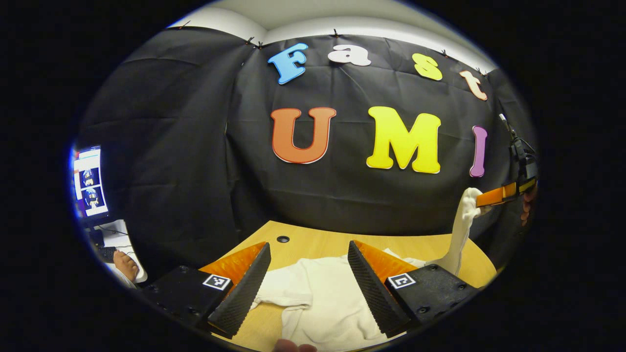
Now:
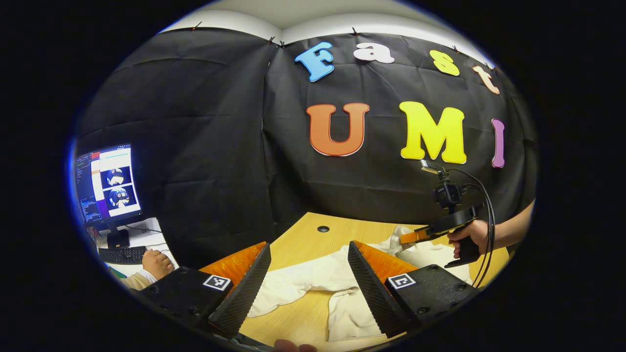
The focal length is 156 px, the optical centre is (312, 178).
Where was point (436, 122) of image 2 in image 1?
[408, 129]
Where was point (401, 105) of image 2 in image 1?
[370, 110]
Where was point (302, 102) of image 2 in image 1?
[268, 106]
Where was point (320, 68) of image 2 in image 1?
[291, 70]
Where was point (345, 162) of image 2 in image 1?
[307, 170]
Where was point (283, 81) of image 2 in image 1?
[252, 83]
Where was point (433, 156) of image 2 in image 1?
[402, 165]
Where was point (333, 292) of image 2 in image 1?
[284, 306]
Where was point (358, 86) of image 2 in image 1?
[327, 89]
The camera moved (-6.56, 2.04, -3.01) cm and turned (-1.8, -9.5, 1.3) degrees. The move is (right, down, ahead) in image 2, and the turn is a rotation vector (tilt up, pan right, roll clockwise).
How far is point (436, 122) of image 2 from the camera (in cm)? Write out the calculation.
In image 1: (408, 129)
Lens distortion: too large to triangulate
Depth: about 50.8 cm
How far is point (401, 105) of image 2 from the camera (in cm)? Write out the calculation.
In image 1: (370, 110)
Lens distortion: too large to triangulate
Depth: about 56.2 cm
